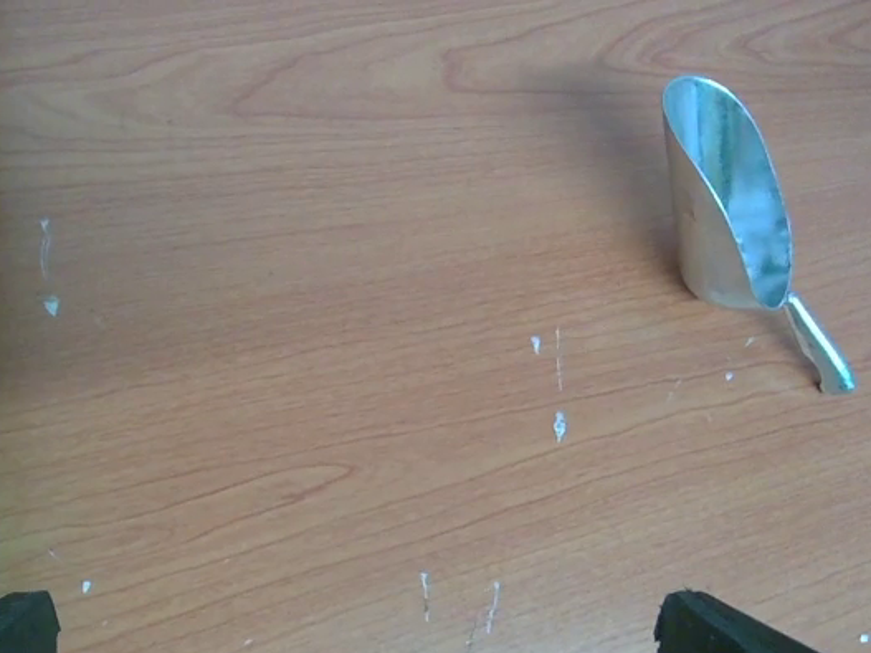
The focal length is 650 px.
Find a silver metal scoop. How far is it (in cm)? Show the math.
Location: (719, 260)
Edges: (682, 265), (788, 225)
Size in the image = sqrt((788 - 682)^2 + (265 - 225)^2) = 113 px
Physical size: about 5.2 cm
Depth = focal length * physical size / size in the image = 650 * 5.2 / 113 = 29.9 cm
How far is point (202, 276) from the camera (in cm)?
26.4
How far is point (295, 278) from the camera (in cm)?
27.3
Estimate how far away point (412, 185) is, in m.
0.296
